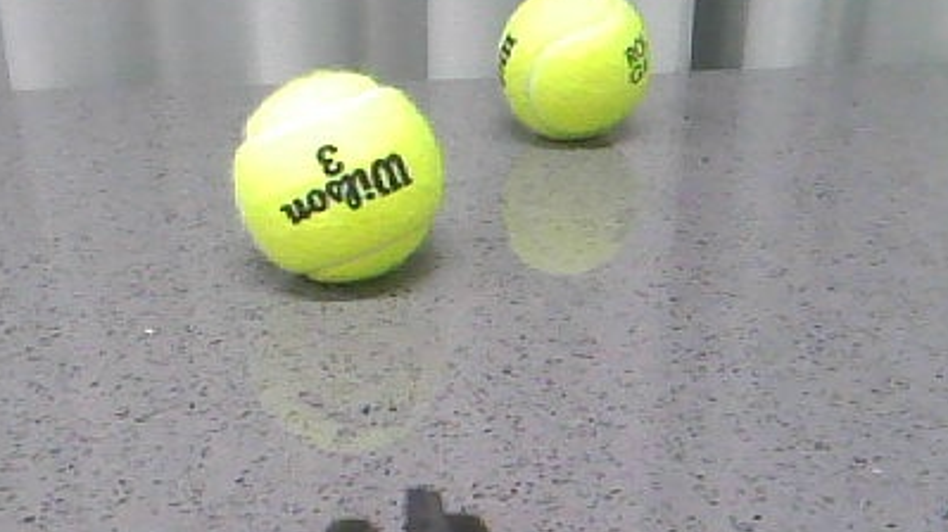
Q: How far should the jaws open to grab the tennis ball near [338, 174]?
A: 65 mm
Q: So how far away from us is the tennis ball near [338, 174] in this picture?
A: 348 mm
